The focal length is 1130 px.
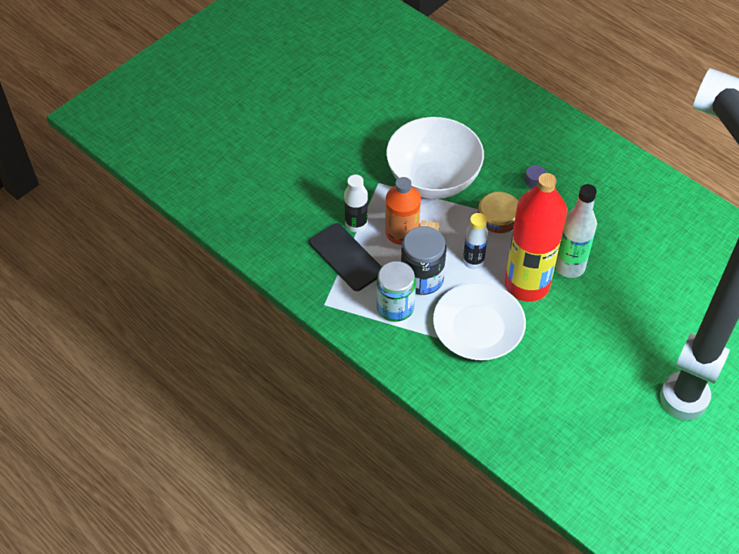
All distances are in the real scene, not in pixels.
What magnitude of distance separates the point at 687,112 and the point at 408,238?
5.148 ft

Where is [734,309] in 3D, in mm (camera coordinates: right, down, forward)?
(566, 51, 1760)

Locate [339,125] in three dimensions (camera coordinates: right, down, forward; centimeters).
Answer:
(-6.4, -32.6, 243.7)

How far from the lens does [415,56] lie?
2.56 m

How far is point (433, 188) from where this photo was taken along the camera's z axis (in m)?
2.33

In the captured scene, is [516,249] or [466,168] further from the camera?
[466,168]

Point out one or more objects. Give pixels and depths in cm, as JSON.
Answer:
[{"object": "plate", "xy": [479, 321], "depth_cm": 214.4}, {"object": "bottle", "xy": [476, 241], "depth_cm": 214.5}]

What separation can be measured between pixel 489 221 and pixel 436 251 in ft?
0.65

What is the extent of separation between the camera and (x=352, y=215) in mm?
2229

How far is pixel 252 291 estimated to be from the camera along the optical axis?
2993mm

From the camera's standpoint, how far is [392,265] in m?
2.09

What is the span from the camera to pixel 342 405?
9.174ft

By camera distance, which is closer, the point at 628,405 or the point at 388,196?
the point at 628,405

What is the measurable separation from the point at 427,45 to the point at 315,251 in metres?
0.63

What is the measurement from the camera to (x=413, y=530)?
2.61 metres

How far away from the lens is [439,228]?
2.24 meters

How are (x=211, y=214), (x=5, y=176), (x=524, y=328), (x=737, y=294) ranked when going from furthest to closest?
1. (x=5, y=176)
2. (x=211, y=214)
3. (x=524, y=328)
4. (x=737, y=294)

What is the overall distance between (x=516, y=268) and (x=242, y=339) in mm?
1012
